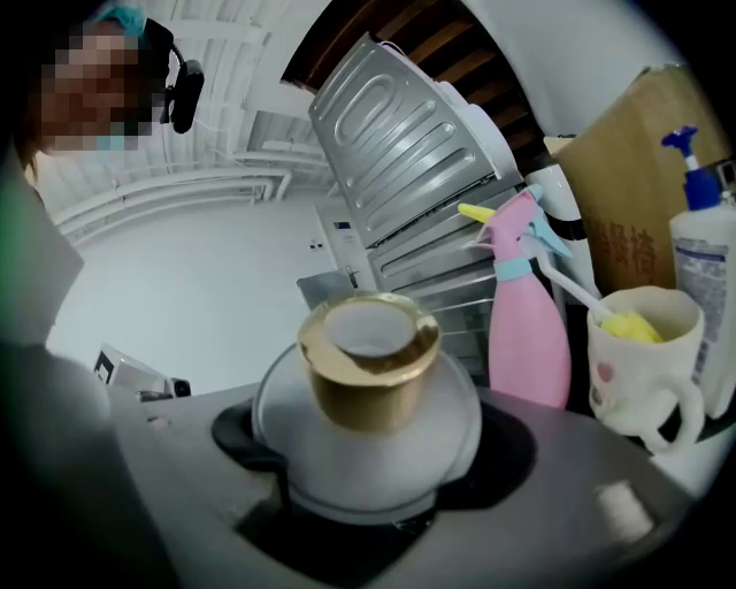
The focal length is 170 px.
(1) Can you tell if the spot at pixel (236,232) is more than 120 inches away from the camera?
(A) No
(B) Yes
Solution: (A)
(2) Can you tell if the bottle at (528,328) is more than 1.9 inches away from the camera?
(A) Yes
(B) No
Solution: (A)
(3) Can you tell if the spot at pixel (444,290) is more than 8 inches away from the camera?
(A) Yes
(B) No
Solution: (A)
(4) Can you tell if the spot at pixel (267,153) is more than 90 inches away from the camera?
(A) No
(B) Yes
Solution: (A)
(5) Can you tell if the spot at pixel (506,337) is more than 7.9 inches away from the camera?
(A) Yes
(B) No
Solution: (B)
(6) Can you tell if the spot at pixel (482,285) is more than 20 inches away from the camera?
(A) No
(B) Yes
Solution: (A)
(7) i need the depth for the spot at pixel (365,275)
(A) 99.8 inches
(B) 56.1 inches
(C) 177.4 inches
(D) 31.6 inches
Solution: (A)
